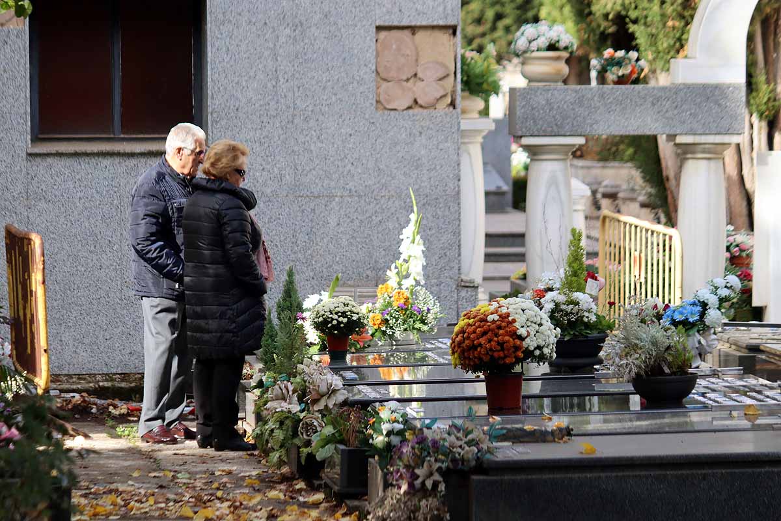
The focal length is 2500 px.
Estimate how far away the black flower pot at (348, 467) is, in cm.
1057.8
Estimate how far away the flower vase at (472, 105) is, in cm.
2035.9
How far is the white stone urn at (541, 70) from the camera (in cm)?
1975.0
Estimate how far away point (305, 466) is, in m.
11.891
